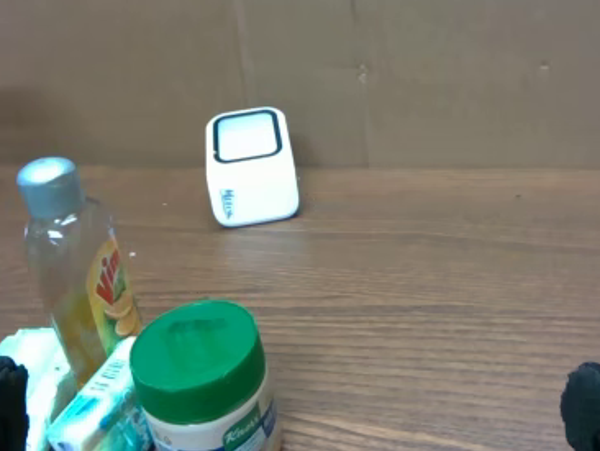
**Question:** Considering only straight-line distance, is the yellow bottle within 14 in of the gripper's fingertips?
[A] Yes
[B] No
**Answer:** [A]

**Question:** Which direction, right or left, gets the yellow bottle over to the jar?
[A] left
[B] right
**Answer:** [B]

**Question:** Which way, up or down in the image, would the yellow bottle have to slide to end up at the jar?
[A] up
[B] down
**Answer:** [B]

